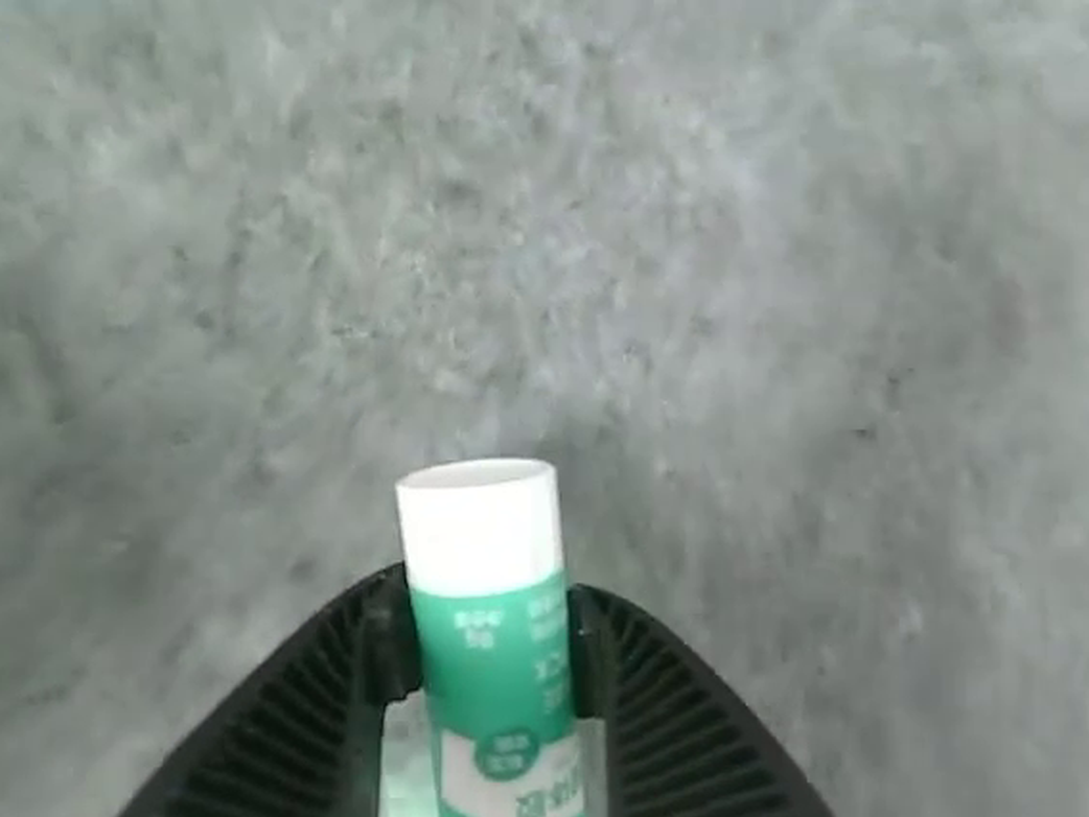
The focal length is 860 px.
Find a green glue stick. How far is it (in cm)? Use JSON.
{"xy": [503, 710], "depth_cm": 11.6}
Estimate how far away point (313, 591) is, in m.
0.139
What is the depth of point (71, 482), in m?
0.130
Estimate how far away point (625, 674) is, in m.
0.110
